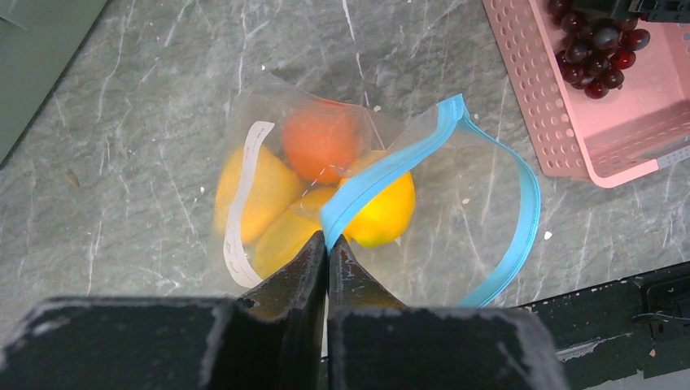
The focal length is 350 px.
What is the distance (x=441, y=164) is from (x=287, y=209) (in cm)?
18.3

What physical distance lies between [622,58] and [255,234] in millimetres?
404

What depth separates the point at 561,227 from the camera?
403 millimetres

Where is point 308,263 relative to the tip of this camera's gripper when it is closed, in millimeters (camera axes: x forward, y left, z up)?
(-45, 4, -2)

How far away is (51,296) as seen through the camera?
0.366 metres

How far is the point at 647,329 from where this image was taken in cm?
41.3

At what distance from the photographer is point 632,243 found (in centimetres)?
41.1

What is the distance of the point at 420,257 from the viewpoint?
0.392 meters

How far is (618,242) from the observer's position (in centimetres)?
41.0

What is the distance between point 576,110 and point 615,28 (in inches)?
3.54

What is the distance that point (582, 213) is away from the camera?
40.5cm

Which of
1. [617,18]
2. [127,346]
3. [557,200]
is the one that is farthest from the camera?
[557,200]

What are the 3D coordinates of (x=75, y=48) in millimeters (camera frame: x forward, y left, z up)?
(344, 266, 148)

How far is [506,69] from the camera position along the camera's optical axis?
38.5 centimetres

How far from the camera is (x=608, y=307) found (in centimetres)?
41.1

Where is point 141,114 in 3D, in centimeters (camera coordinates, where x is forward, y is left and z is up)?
(36.2, 21.0, 8.6)

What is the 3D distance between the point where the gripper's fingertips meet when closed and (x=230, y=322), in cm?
11.4

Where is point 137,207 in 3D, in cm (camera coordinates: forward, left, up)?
(36.7, 21.7, -1.1)

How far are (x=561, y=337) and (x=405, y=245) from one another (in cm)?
21.8

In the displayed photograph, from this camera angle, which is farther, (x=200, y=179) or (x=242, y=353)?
(x=200, y=179)

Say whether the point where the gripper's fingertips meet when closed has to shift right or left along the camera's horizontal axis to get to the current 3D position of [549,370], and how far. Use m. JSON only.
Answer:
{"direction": "right", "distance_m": 0.024}

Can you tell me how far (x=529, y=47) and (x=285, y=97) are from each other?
247 mm

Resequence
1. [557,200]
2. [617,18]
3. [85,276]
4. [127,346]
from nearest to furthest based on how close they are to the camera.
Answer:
1. [127,346]
2. [617,18]
3. [85,276]
4. [557,200]

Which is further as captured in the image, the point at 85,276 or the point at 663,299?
the point at 663,299

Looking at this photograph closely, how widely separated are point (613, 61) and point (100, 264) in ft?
1.891

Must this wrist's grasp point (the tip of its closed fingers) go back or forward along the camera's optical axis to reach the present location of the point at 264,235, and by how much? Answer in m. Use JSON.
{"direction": "forward", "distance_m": 0.148}

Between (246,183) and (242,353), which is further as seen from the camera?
(246,183)
